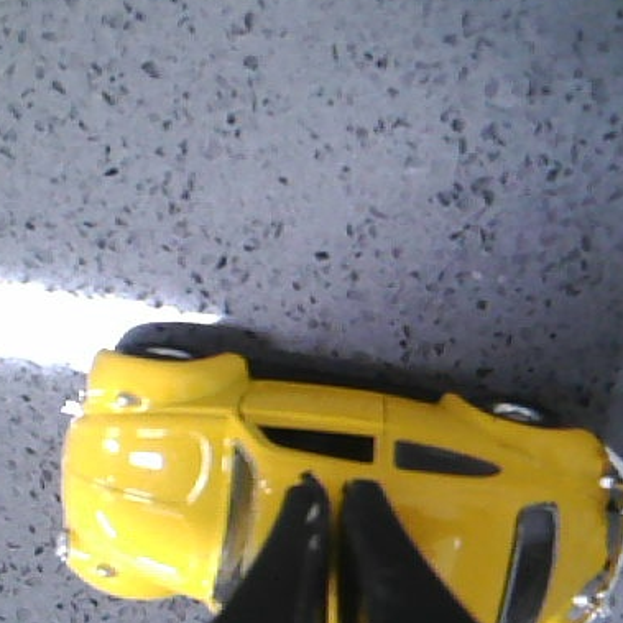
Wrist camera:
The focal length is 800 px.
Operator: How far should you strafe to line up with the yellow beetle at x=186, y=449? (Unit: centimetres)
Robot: My estimate is 2.5 cm left.
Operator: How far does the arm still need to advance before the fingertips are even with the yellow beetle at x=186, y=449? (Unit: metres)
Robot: Roughly 0.028 m.
